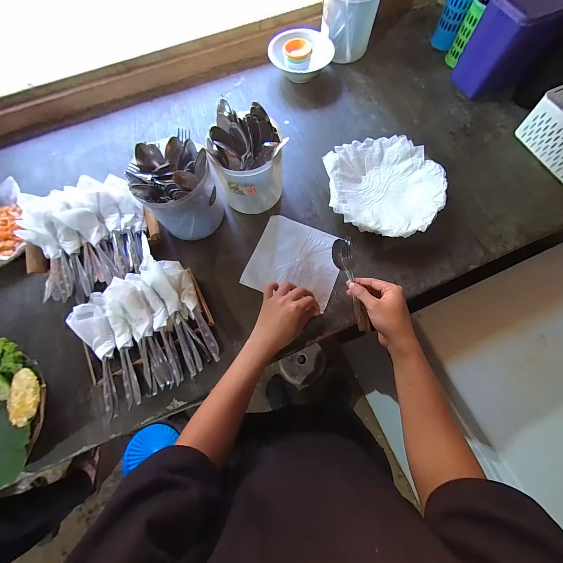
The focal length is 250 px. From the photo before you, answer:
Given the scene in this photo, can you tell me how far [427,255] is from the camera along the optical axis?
0.52 metres

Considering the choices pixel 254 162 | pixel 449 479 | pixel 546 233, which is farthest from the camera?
pixel 546 233

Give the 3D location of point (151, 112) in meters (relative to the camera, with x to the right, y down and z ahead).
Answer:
(-0.352, -0.455, 0.664)

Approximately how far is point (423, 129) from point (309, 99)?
30.7 cm

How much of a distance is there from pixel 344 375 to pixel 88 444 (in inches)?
46.87

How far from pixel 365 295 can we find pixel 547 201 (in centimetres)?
52.7

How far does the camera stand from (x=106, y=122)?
64.3 cm

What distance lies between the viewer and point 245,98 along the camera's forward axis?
0.67 metres

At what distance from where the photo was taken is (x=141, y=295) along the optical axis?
1.471 feet

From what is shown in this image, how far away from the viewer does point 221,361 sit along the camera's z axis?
17.60 inches

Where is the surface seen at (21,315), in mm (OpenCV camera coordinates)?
(-525, 69, 498)

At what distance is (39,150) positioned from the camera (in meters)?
0.63

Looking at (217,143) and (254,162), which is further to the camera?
(254,162)

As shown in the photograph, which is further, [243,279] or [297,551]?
[243,279]

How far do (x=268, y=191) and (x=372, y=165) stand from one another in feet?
0.83

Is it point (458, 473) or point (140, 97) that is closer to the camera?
point (458, 473)

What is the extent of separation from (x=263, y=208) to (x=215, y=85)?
0.43 metres

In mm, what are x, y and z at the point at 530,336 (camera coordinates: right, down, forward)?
(552, 123, 546)

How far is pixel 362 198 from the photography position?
0.54 metres

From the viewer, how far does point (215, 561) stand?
0.21m

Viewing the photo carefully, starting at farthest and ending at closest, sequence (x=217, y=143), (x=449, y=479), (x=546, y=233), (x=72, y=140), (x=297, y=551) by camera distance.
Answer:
(x=72, y=140) > (x=546, y=233) > (x=217, y=143) > (x=449, y=479) > (x=297, y=551)

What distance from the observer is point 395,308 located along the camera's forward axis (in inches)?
14.91

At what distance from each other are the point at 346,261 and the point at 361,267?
0.09 m
